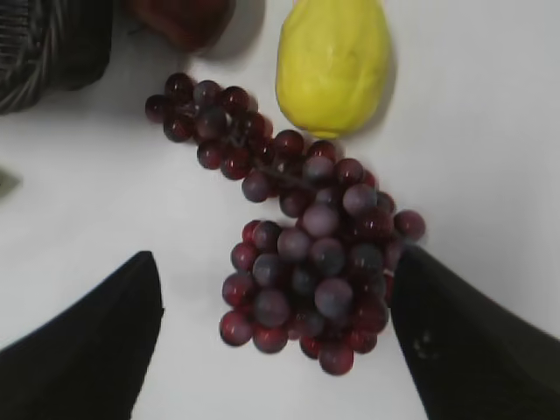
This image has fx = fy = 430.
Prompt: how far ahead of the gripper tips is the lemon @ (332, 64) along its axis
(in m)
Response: Roughly 0.127 meters ahead of the tips.

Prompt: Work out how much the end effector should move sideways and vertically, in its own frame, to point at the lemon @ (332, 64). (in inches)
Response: Shift 1.2 inches to the right and 1.7 inches up.

